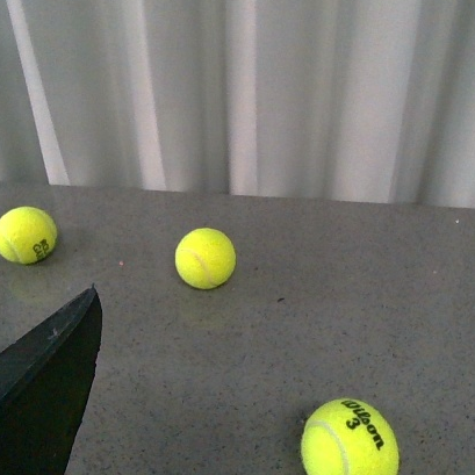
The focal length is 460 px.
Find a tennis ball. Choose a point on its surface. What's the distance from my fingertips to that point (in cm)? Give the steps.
Where the fingertips would meet: at (285, 305), depth ≈ 10.0 cm
Tennis ball: at (347, 437), depth ≈ 30.8 cm
Forward = object depth − fingertip depth = 30.8 − 10.0 = 20.8 cm
Right of the fingertips ≈ 5.8 cm
Down from the fingertips ≈ 13.5 cm
Distance = √(forward² + right² + down²) = √(20.8² + 5.8² + 13.5²) = 25.5 cm
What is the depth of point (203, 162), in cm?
73.5
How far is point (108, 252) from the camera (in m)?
0.59
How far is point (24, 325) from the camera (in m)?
0.48
